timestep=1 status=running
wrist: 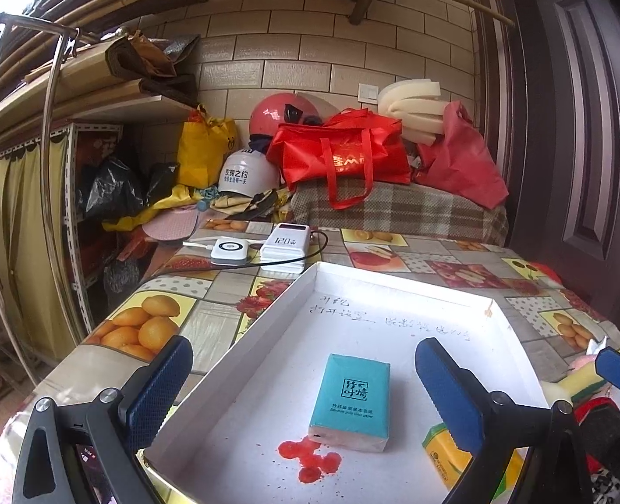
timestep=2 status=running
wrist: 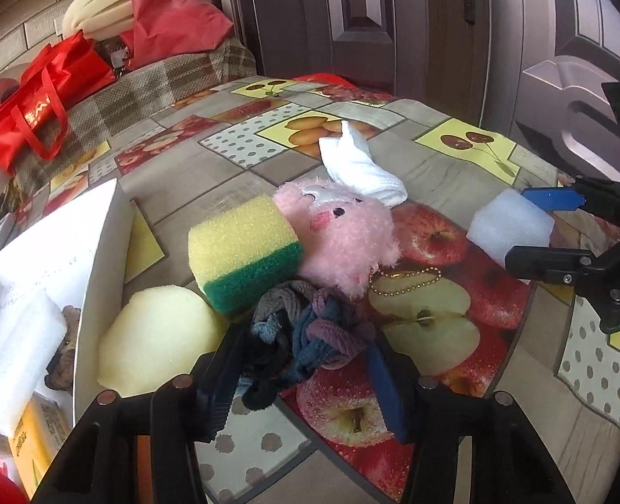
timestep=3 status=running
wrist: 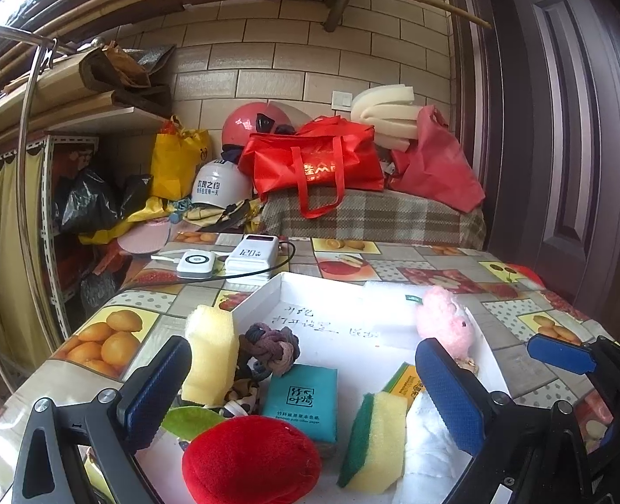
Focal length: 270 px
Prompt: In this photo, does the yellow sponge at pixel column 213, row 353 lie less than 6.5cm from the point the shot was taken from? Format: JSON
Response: {"answer": false}

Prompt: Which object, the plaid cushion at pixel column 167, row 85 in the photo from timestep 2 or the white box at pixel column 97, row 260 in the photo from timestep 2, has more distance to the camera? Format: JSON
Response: {"answer": "plaid cushion"}

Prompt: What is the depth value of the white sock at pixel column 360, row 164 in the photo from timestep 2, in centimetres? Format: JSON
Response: {"answer_cm": 17.7}

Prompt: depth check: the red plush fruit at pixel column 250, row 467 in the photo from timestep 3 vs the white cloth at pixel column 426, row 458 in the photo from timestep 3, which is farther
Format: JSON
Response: {"answer": "white cloth"}

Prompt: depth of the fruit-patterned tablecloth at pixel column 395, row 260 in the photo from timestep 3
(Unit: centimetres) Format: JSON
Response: {"answer_cm": 57.5}

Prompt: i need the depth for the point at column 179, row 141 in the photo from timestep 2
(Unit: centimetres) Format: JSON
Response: {"answer_cm": 33.0}

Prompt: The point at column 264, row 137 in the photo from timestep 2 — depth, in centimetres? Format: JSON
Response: {"answer_cm": 29.7}

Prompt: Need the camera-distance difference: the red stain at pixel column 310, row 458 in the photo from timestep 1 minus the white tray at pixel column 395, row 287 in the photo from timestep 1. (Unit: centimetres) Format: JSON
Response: {"answer_cm": -19.1}

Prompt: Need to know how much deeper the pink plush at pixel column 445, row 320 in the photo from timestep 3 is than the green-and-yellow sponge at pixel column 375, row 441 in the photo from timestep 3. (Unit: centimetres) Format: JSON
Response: {"answer_cm": 9.3}

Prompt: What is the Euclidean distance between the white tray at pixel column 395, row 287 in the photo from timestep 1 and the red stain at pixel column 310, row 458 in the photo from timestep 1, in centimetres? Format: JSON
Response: {"answer_cm": 23.5}

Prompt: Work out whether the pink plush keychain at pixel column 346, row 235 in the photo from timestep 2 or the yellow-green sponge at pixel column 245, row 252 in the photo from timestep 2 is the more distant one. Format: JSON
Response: {"answer": "pink plush keychain"}

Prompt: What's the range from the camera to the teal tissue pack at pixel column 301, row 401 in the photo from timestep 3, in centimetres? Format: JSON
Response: {"answer_cm": 15.9}

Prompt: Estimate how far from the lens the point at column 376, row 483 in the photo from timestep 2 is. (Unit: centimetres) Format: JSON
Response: {"answer_cm": 7.9}

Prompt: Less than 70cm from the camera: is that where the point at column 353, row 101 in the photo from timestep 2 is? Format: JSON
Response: {"answer": true}

